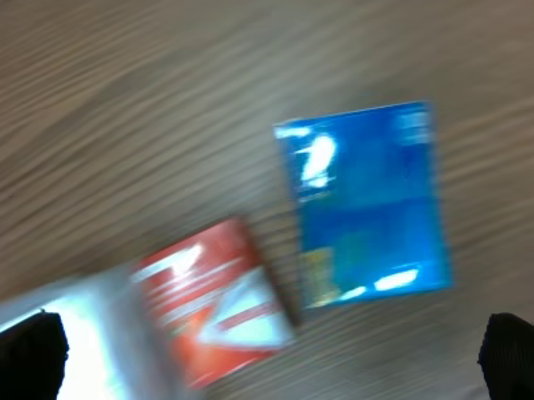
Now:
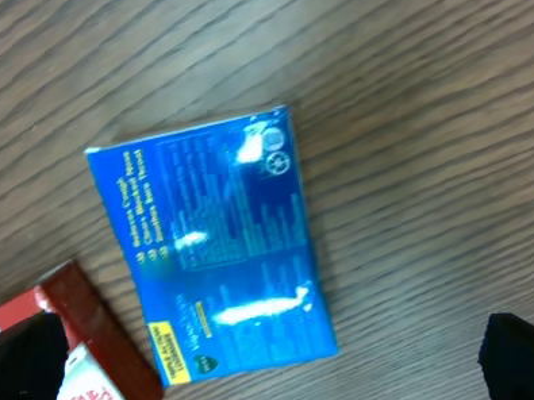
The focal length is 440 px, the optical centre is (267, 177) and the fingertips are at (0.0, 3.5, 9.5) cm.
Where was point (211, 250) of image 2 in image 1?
[367, 195]
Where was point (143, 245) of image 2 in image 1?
[314, 188]
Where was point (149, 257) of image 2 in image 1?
[318, 197]
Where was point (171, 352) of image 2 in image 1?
[325, 274]
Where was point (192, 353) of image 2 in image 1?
[341, 276]
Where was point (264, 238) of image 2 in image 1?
[406, 188]
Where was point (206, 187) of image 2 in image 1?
[368, 148]
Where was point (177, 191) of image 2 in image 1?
[346, 153]
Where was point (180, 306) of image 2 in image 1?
[338, 237]
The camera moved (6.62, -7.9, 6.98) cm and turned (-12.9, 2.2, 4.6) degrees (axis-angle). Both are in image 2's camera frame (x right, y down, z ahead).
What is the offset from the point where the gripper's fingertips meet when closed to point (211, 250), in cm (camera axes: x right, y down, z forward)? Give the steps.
Match in image 1: (367, 195)
Lens distortion: small
With the camera's turn undone = (367, 195) rotated by (12.9, -2.2, -4.6) degrees = (348, 88)
Shift in y = 88 - 250 = -162 px
Pixels from centre = 88 - 177 = -89 px
Depth = (focal length * move down - pixels from centre * move ahead) / shift = (440 * (-7.9) - (-89) * 6.98) / (-162) = (-3476 - (-621.22)) / (-162) = -2854.78 / (-162) = 17.6 cm
Right of the camera = (x - centre x) * depth / focal length = (211 - 267) * 17.6 / 440 = -2.2 cm
Down from the camera = (y - centre y) * depth / focal length = (250 - 177) * 17.6 / 440 = 2.9 cm
From the fingertips = (right, down, depth) - fingertips = (-2.2, 2.9, 17.6) - (0.0, 3.5, 9.5) = (-2.2, -0.6, 8.1) cm
Is that point where the fingertips would close? no
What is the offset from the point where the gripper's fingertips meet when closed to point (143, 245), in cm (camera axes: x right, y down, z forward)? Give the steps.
Match in image 1: (314, 188)
Lens distortion: small
With the camera's turn undone = (314, 188) rotated by (12.9, -2.2, -4.6) degrees = (294, 85)
Shift in y = 85 - 245 = -160 px
Pixels from centre = 85 - 177 = -92 px
Depth = (focal length * move down - pixels from centre * move ahead) / shift = (440 * (-7.9) - (-92) * 6.98) / (-160) = (-3476 - (-642.16)) / (-160) = -2833.84 / (-160) = 17.7 cm
Right of the camera = (x - centre x) * depth / focal length = (143 - 267) * 17.7 / 440 = -5.0 cm
Down from the camera = (y - centre y) * depth / focal length = (245 - 177) * 17.7 / 440 = 2.7 cm
From the fingertips = (right, down, depth) - fingertips = (-5.0, 2.7, 17.7) - (0.0, 3.5, 9.5) = (-5.0, -0.8, 8.2) cm
Is that point where the fingertips would close? no
